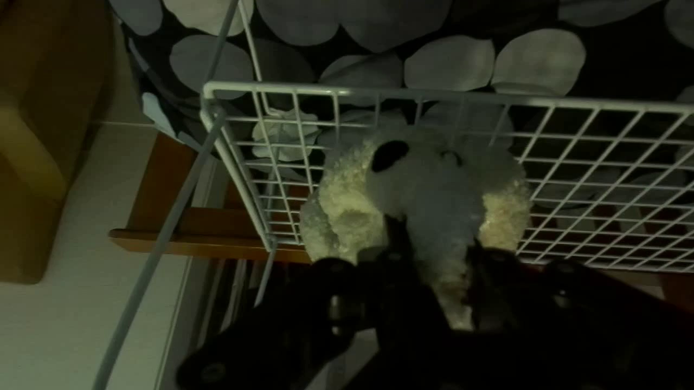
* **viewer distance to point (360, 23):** 36.8 centimetres
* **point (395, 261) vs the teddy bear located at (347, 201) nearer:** point (395, 261)
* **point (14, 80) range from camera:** 89.7 centimetres
